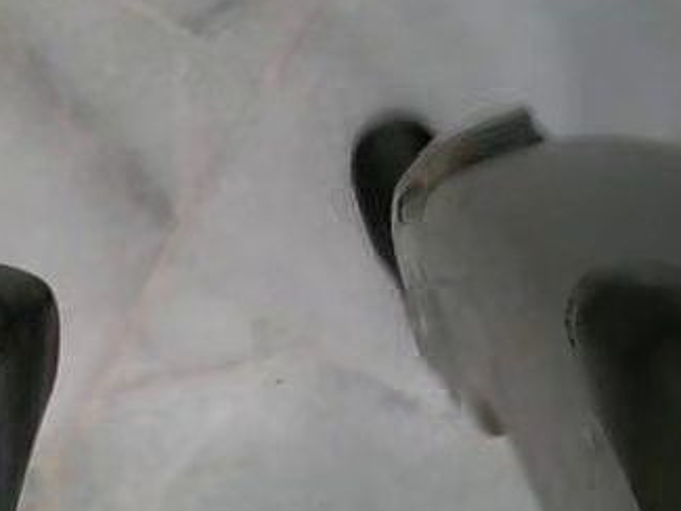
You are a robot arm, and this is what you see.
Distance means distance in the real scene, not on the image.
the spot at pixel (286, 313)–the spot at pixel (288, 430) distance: 3.6 inches
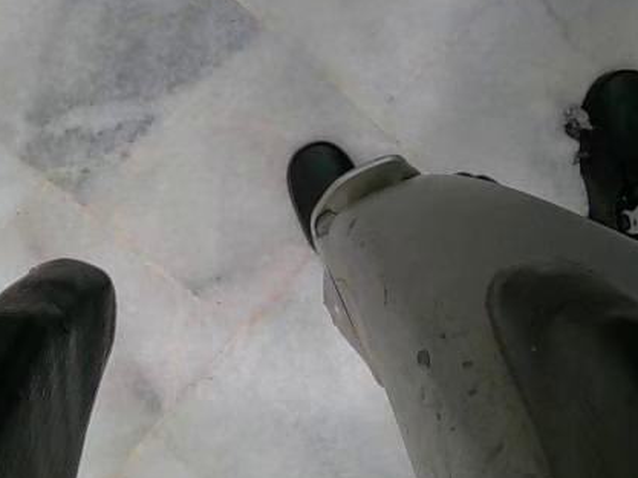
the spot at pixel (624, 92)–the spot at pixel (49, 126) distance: 21.2 inches
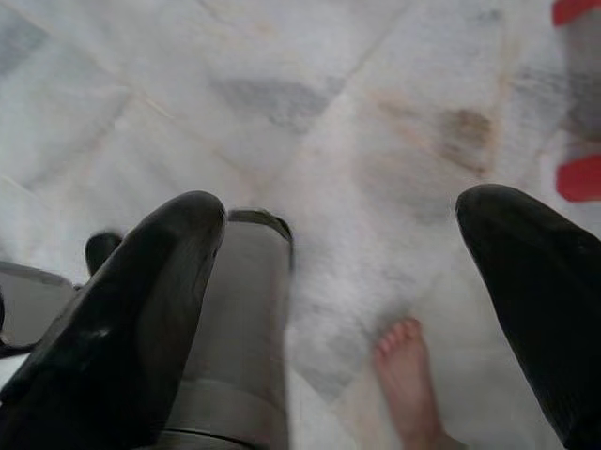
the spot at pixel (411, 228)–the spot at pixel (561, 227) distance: 22.4 inches
